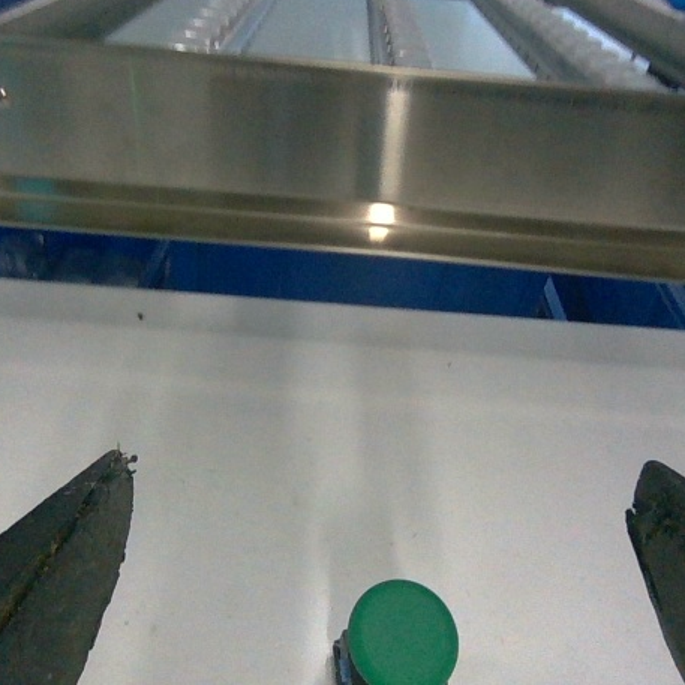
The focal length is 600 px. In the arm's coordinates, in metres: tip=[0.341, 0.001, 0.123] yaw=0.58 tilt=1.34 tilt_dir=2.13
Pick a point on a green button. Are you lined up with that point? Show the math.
Green button: at (403, 634)
Spot straight below the gripper: below the image
Gap right in the image: about 0.026 m
Gap up in the image: about 0.019 m
Image right, in the arm's axes = (cos(yaw), sin(yaw)) = (cos(0.58), sin(0.58)) = (0.836, 0.548)
Image up, in the arm's axes = (-sin(yaw), cos(yaw)) = (-0.548, 0.836)
Move = gap right * image right + gap up * image up = 0.026 * (0.836, 0.548) + 0.019 * (-0.548, 0.836) = (0.011, 0.030) m
Target = tip + move = (0.341, 0.001) + (0.011, 0.030) = (0.352, 0.031) m
Length of the move = sqrt(0.011^2 + 0.030^2) = 0.032 m
Lined up (within 0.02 m)? 0.032 >= 0.02, so no
